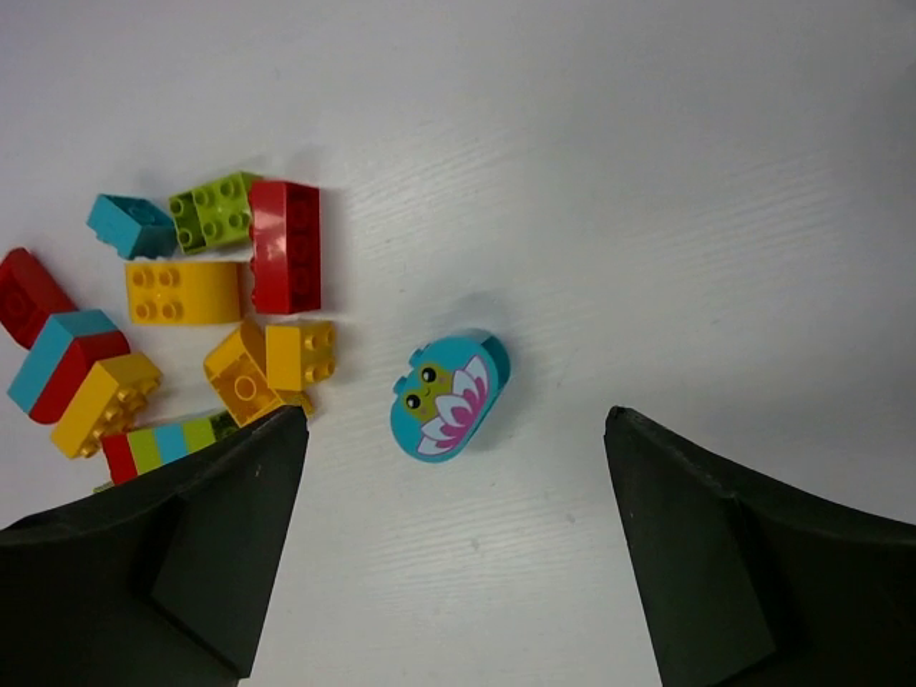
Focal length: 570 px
- Is the cyan brick at (132, 225) less or more of a hazard to an arm working on the left side of the view than to one on the right?
- More.
- If the lime-green brick at (221, 201) were pushed a little toward the left edge of the frame, would it get farther from the centre?
- Yes.
